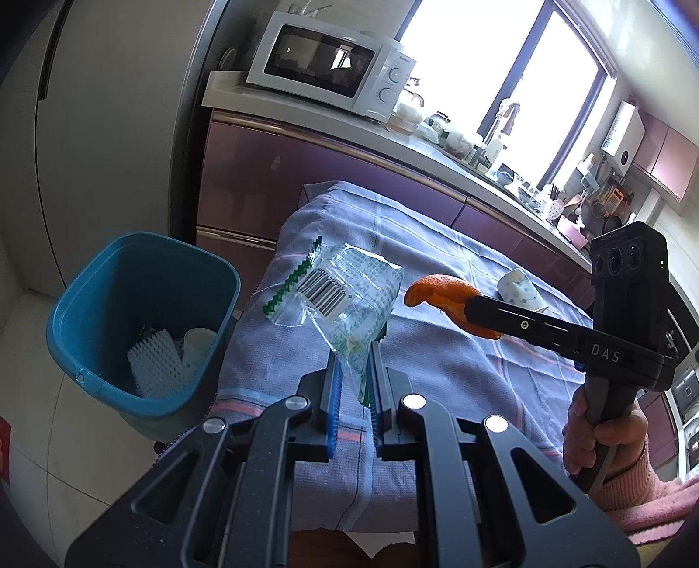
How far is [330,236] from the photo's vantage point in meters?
0.296

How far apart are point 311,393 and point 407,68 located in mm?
862

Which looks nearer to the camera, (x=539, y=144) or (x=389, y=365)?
(x=389, y=365)

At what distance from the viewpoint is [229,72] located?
468 millimetres

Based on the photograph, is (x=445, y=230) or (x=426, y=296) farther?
(x=445, y=230)

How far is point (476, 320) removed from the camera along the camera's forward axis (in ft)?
0.505

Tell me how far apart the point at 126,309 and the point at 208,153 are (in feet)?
1.379

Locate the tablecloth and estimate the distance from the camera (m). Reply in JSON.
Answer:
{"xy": [437, 245], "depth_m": 0.408}

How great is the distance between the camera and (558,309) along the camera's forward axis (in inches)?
18.98

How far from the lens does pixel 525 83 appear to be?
0.980m

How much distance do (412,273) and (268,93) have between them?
0.631 meters

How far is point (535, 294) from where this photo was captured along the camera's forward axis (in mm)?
344

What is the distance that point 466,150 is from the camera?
3.528 feet

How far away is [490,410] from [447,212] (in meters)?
0.638

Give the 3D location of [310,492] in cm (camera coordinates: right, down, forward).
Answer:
(-2.4, 11.8, 11.7)

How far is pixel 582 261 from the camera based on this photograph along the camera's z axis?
104.6 centimetres

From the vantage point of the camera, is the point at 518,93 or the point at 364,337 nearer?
the point at 364,337

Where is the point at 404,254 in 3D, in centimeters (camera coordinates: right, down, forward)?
(6.3, -3.4, 32.4)

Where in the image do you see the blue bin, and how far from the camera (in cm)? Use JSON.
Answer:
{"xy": [144, 323], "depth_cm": 31.7}
